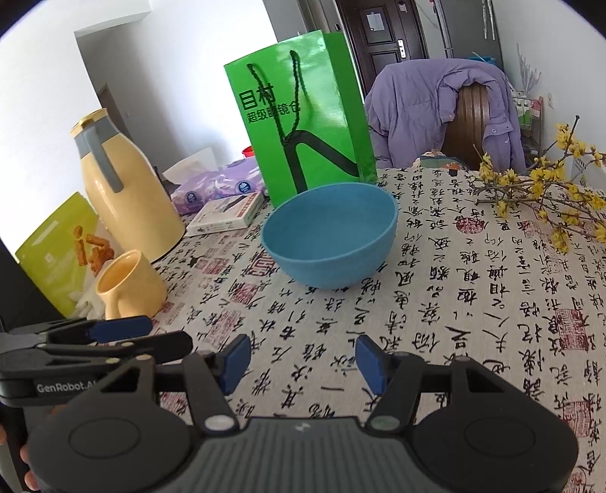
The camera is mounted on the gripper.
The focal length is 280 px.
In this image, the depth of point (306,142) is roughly 37.1 centimetres.
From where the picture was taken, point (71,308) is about 40.0 centimetres away.
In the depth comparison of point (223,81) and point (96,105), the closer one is point (96,105).
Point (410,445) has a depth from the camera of 4.8 centimetres.
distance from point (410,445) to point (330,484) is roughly 1.9 centimetres
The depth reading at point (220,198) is 53.7 centimetres.
